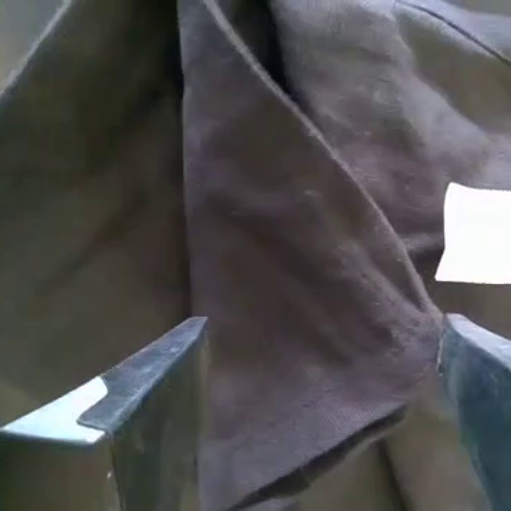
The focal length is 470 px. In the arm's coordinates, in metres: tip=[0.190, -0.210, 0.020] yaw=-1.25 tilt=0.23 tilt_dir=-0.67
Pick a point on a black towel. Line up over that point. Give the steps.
Black towel: pixel (305, 270)
Spot straight below the gripper: (313, 313)
Gap right in the picture: about -0.002 m
Gap up in the picture: about 0.012 m
Picture right, in the arm's axes = (cos(yaw), sin(yaw)) = (cos(-1.25), sin(-1.25)) = (0.315, -0.949)
Picture up, in the arm's axes = (-sin(yaw), cos(yaw)) = (0.949, 0.315)
Move = gap right * picture right + gap up * picture up = -0.002 * (0.315, -0.949) + 0.012 * (0.949, 0.315) = (0.011, 0.006) m
Target = tip + move = (0.190, -0.210) + (0.011, 0.006) = (0.201, -0.204) m
Length of the move = sqrt(0.011^2 + 0.006^2) = 0.013 m
Lined up to begin with (within 0.02 m)? 0.013 < 0.02, so yes
